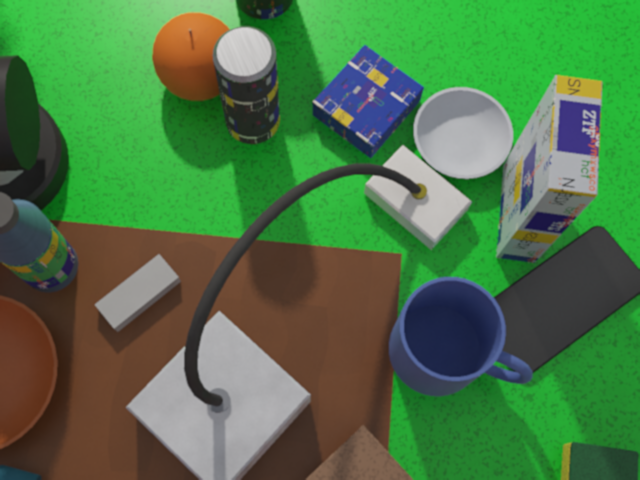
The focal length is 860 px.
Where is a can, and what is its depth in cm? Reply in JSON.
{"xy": [248, 83], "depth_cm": 71.4}
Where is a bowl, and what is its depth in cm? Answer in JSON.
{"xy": [463, 132], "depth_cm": 84.0}
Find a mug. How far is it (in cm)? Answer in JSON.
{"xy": [451, 339], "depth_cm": 77.7}
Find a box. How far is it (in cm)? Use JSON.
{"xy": [551, 169], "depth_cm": 63.8}
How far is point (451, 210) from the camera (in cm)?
79.1
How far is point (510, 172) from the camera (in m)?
0.793
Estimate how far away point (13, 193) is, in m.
0.779
